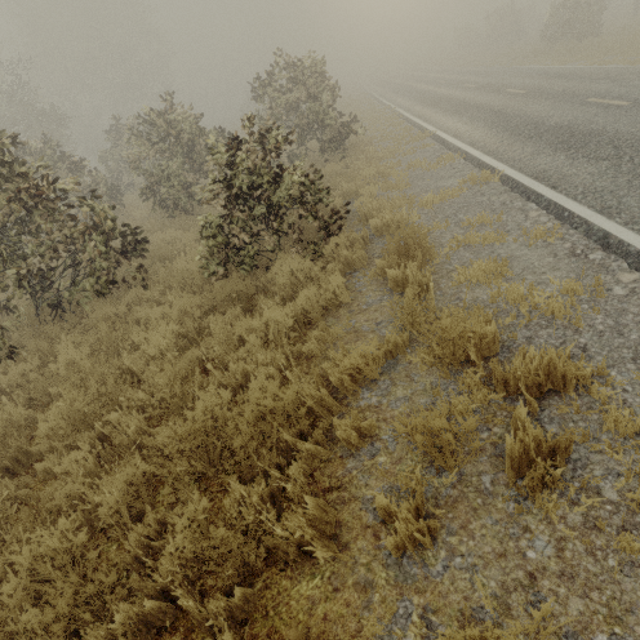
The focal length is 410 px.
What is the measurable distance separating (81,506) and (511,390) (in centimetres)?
400

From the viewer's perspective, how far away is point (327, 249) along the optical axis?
22.7 ft

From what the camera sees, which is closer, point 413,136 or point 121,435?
point 121,435

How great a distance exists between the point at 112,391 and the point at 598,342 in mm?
5435

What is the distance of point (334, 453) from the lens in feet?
12.5

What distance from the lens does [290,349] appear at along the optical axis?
539 cm

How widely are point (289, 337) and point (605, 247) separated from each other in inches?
167

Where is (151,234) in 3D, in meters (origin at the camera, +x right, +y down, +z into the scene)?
(-4.74, -2.44, 11.80)

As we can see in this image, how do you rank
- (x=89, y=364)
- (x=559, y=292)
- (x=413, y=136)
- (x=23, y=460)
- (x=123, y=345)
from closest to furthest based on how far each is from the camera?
(x=559, y=292)
(x=23, y=460)
(x=89, y=364)
(x=123, y=345)
(x=413, y=136)

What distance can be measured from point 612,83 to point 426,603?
15087 mm

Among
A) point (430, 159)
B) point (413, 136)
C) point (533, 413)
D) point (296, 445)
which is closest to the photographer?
point (533, 413)

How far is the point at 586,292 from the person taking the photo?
4.50 metres

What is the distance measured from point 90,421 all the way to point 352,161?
10620 millimetres

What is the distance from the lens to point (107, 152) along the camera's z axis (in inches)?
799

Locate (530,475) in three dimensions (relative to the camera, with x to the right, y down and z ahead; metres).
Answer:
(1.36, 1.00, 2.63)

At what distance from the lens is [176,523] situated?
11.2 ft

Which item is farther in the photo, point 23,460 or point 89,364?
point 89,364

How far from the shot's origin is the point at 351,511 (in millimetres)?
3250

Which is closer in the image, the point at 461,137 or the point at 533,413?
the point at 533,413

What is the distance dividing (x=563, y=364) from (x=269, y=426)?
107 inches

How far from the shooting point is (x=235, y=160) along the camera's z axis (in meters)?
6.68

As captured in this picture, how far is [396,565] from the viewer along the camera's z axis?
109 inches
